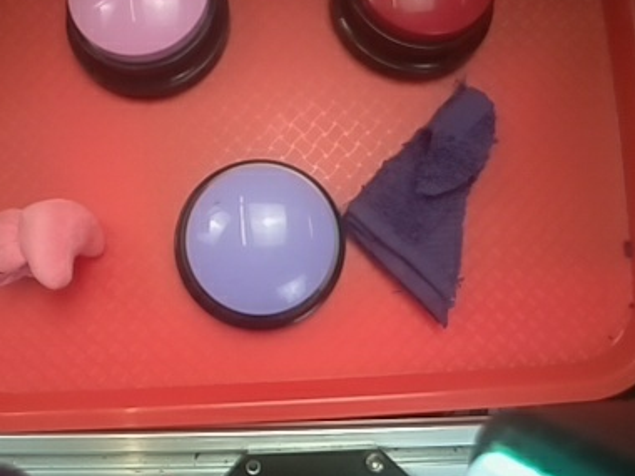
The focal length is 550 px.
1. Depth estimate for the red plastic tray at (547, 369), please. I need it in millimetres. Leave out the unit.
295
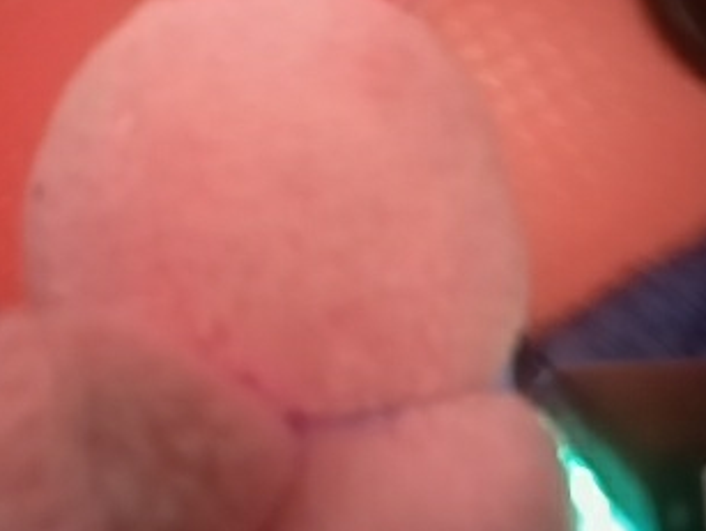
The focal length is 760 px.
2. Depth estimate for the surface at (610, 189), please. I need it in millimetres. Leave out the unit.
189
